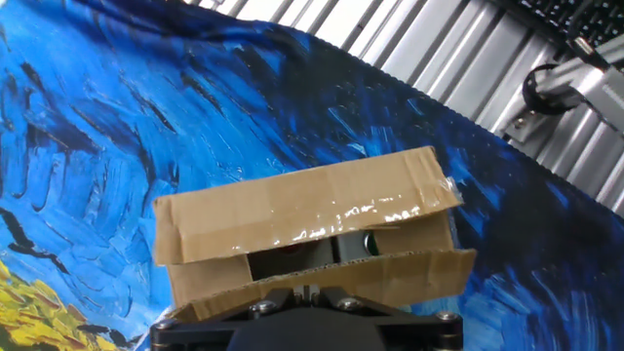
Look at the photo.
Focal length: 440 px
The distance from the camera to pixel 141,183 is 0.448 metres.
In camera coordinates, pixel 480,35 has a depth of 0.484 metres.
The distance between the lens and pixel 54,38 is 0.451 metres.
The Euclidean distance from pixel 141,183 to pixel 167,305 measures 0.125 metres.
In this photo, of pixel 135,163 and pixel 244,243, the one closer to the camera is pixel 244,243.
The distance separating pixel 244,243 and pixel 480,35 is roughly 0.356 metres.
From the viewpoint of this photo, pixel 167,305 is 0.442 metres away.
Pixel 101,187 sits 0.446 metres from the camera.
